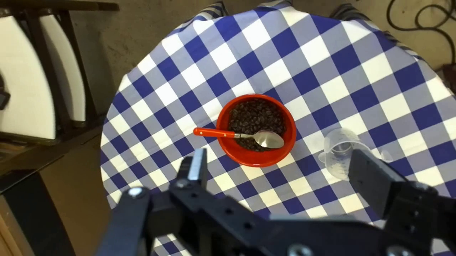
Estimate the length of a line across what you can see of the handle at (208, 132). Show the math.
Real size: about 8.8 cm
Opposite edges: (193, 131), (234, 135)
Size in the image = sqrt((234 - 193)^2 + (135 - 131)^2) = 41 px
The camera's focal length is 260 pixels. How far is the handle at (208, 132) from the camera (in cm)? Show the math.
Depth = focal length * real size / size in the image = 260 * 8.8 / 41 = 55.8 cm
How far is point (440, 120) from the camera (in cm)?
50.4
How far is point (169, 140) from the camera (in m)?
0.663
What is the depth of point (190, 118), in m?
0.623
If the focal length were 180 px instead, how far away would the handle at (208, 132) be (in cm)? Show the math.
Depth = focal length * real size / size in the image = 180 * 8.8 / 41 = 38.6 cm
